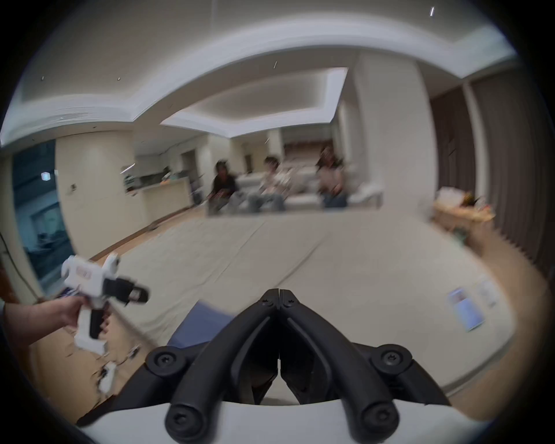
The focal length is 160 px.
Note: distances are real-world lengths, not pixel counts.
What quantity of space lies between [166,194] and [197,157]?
1.928 meters

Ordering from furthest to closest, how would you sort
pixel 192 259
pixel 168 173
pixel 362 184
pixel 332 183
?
1. pixel 168 173
2. pixel 362 184
3. pixel 332 183
4. pixel 192 259

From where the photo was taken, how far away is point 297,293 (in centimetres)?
44.9

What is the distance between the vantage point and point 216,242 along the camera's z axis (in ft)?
2.858

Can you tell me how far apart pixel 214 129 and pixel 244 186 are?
332.2 cm

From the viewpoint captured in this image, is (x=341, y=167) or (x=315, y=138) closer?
(x=341, y=167)

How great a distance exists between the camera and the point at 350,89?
2318 millimetres

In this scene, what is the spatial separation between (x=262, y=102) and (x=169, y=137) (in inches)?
115.74

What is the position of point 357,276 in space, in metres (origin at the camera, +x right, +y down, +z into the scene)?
(0.256, 0.172, 0.469)

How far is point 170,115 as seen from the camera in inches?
95.74

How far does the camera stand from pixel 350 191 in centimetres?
235.1

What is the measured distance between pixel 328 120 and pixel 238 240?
541.3 cm

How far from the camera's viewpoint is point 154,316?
14.86 inches

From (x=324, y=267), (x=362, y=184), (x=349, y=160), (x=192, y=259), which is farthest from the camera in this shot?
(x=349, y=160)

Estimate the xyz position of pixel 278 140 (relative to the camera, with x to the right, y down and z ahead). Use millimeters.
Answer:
(34, -2993, 5586)

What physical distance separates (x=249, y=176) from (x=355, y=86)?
272.0 centimetres

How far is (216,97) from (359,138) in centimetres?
336.4

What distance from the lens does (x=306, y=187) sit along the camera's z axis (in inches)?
96.69

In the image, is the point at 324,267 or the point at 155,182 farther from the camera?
the point at 155,182

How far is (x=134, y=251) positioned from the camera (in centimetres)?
87.4

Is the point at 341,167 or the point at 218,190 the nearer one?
the point at 341,167

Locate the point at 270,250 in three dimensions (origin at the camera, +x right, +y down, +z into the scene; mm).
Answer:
(-32, 123, 720)

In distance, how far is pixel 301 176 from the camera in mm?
2454
